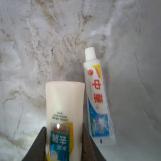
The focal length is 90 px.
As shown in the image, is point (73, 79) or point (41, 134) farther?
point (73, 79)

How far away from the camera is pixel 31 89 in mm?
115

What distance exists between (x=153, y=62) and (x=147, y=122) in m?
0.063

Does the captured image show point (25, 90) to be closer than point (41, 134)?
No

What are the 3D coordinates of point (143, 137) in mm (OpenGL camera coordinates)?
(67, -59, -115)

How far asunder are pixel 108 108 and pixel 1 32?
0.184 metres

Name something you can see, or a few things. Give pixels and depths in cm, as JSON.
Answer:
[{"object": "white tube", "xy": [97, 97], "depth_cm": 10.2}, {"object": "white bottle", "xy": [65, 103], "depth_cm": 7.5}]

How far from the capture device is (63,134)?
7.2cm

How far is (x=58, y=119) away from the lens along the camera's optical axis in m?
0.073

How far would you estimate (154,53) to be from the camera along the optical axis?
12.1 centimetres

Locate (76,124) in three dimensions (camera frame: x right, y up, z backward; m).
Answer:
(-0.004, -0.035, -0.079)

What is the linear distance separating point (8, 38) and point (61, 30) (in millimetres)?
84

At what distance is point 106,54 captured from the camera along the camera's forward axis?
4.74 inches

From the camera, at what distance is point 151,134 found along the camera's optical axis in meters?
0.115

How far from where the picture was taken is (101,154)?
66 mm

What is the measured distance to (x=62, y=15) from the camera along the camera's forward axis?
12.3cm

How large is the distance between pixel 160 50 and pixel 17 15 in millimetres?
194

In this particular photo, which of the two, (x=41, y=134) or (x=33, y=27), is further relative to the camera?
(x=33, y=27)
